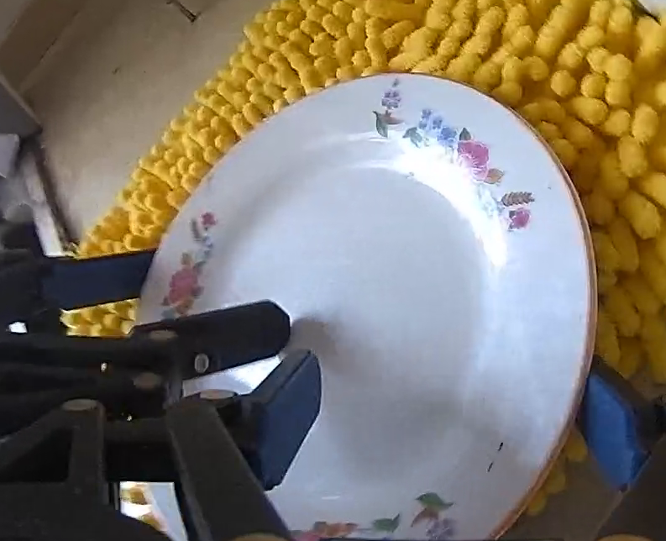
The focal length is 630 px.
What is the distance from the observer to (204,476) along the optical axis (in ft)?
0.25

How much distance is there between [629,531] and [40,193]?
0.40 meters

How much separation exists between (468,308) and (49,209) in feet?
0.99

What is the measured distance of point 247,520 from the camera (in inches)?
2.63

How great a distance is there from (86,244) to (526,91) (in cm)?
21.3

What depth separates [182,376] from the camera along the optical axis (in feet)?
0.55

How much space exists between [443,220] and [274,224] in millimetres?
68

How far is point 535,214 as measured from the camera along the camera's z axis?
0.14m

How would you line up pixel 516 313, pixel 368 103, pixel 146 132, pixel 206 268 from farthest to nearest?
pixel 146 132
pixel 206 268
pixel 368 103
pixel 516 313

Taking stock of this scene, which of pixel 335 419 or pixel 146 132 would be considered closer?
pixel 335 419

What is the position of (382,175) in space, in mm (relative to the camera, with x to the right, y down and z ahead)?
(14, -27, 180)

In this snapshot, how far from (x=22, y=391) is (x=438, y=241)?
0.11 metres

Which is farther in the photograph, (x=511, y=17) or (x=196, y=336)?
(x=511, y=17)

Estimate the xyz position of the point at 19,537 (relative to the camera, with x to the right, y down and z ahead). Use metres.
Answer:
(-0.036, 0.029, 0.058)

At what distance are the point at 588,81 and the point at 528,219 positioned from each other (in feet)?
0.19

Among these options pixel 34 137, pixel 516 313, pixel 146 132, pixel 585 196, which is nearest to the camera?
pixel 516 313

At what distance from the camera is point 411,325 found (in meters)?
0.16

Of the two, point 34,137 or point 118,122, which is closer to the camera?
point 118,122

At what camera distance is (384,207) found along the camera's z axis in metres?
0.18

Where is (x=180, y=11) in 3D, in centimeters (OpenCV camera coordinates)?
(-9.7, -15.4, 35.1)

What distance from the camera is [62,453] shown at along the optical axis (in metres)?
0.08

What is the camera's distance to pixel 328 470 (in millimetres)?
159

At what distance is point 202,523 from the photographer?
0.07 metres
